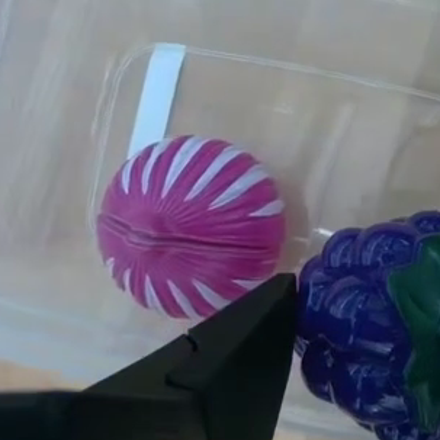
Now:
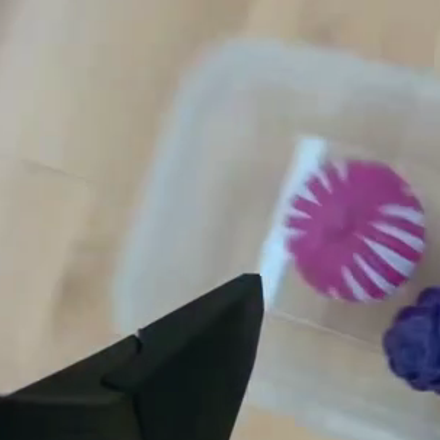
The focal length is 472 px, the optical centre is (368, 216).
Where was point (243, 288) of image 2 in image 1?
on the gripper
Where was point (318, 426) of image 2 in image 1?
hidden
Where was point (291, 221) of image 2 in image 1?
moved
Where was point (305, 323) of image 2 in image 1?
hidden
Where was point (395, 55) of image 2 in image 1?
out of view
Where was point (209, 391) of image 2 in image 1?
on the gripper
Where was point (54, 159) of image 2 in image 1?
out of view
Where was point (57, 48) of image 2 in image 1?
out of view
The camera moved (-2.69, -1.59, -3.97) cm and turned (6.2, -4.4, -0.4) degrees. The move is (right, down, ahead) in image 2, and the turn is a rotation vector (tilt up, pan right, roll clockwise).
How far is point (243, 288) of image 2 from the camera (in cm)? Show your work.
In image 1: it moves with the camera, so can't triangulate
Depth ~ 9.6 cm
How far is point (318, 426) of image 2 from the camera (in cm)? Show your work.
In image 1: hidden, so can't triangulate
Depth ~ 20.4 cm
